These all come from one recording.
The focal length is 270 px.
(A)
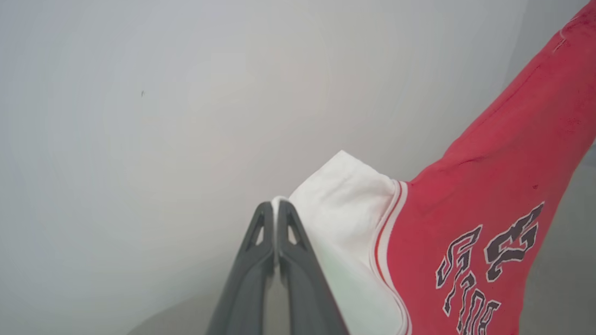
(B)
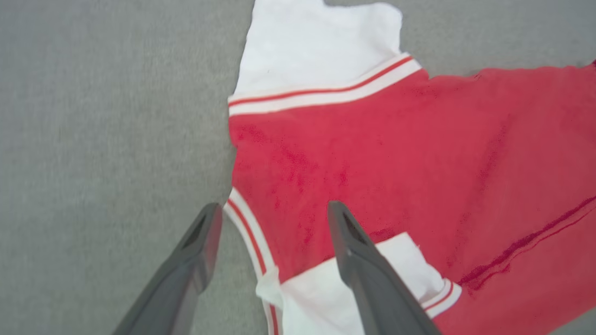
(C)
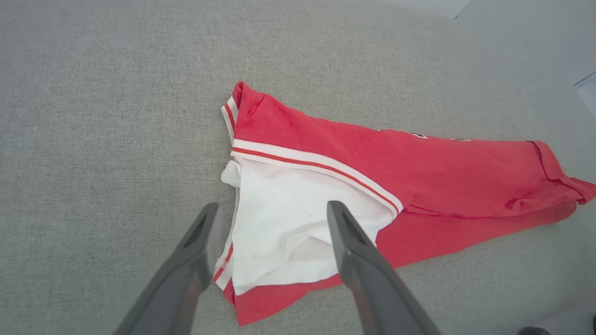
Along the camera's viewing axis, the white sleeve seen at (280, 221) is 21.5 cm out.
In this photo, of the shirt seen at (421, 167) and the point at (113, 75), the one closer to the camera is the point at (113, 75).
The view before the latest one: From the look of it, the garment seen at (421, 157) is 22.6 cm from the camera.
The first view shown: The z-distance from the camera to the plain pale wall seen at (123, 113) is 39.5 cm.
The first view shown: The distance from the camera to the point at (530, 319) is 37.3 cm.
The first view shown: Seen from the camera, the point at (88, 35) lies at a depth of 32.0 cm.
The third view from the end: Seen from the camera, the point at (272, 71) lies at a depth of 43.2 cm.
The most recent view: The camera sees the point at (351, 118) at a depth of 29.9 cm.
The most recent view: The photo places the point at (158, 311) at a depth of 6.0 cm.
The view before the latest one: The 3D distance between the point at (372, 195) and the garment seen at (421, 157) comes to 5.5 cm.
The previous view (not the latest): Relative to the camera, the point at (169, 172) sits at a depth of 19.2 cm.
